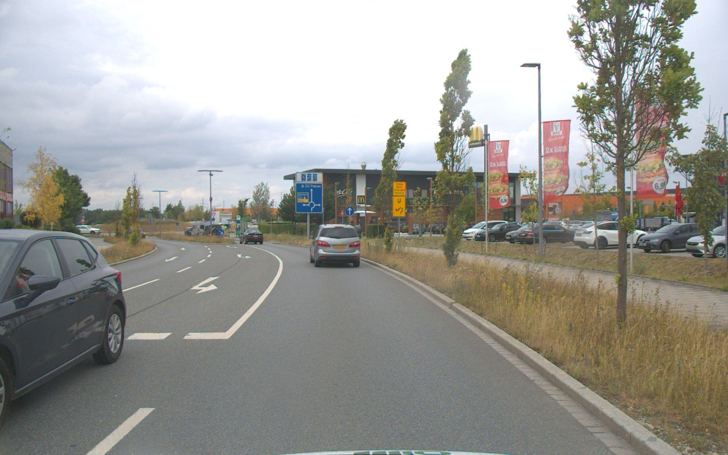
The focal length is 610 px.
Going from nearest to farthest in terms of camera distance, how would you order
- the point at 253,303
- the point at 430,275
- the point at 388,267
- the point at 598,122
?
the point at 598,122, the point at 253,303, the point at 430,275, the point at 388,267

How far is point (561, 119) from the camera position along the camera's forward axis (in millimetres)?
30070

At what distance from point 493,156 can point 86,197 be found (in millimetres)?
57563

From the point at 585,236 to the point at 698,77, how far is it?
30.5 metres

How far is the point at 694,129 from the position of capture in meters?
7.86

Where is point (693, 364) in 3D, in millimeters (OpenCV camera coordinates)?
(3134, 1303, 5928)

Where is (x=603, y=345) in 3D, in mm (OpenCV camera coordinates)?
(2611, 1296, 6850)

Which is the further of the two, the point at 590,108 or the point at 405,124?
the point at 405,124

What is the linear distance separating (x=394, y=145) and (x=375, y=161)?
8.19 ft

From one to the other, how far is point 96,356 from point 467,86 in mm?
14630

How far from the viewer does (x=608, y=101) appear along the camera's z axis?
7.60m

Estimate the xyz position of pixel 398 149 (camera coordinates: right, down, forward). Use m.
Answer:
(1.36, -3.41, 29.34)

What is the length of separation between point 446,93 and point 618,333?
12416 millimetres

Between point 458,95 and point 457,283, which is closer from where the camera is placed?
point 457,283

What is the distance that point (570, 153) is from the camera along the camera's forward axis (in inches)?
1185

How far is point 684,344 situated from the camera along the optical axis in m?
6.42

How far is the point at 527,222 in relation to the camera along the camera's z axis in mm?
34115

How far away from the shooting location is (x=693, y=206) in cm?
2042

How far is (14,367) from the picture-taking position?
4557 mm

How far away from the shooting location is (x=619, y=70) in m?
7.92

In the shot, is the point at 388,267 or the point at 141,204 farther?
the point at 141,204

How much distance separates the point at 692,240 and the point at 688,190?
870 centimetres

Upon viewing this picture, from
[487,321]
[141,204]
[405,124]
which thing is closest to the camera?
[487,321]
